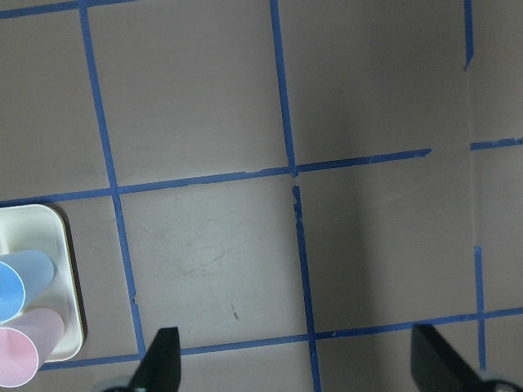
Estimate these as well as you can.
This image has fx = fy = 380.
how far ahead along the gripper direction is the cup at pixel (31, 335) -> 28.4 cm forward.
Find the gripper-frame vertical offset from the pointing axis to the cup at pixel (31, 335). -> It's 14.4 cm down.
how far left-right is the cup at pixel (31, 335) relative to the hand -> Maybe 29.9 cm to the left.
